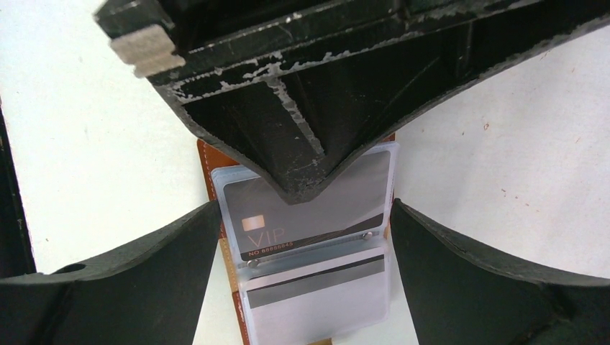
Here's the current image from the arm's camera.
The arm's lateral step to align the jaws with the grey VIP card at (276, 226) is 15 mm to the left.
